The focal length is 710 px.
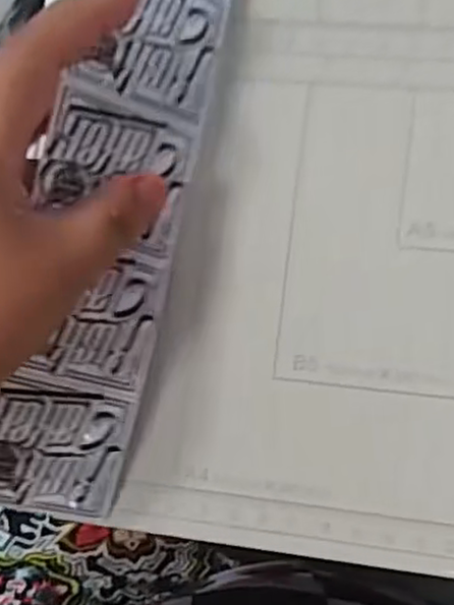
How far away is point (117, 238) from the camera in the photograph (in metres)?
0.21

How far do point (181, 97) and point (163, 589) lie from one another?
243 millimetres

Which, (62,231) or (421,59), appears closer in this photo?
(62,231)

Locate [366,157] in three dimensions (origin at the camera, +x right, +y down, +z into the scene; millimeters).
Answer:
(45, -46, 247)

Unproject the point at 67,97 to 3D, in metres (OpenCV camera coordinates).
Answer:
(-0.049, -0.061, 0.220)

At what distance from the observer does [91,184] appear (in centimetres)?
22.4

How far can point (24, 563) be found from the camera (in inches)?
13.29

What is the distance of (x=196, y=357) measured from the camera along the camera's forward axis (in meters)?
0.24

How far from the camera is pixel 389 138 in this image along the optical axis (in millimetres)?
248

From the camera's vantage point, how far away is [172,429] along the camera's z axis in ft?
0.77

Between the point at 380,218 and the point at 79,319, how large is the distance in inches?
4.09

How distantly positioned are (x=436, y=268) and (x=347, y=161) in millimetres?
46

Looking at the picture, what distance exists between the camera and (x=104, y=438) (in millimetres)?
226

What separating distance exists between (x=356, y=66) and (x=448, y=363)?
102 millimetres

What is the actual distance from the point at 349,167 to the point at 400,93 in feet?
0.09

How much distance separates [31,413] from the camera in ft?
0.71

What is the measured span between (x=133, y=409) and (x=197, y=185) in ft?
0.26

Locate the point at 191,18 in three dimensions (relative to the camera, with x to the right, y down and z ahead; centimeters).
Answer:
(-1.3, -8.9, 24.2)

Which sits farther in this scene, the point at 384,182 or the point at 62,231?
the point at 384,182

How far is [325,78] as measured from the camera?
0.25 m
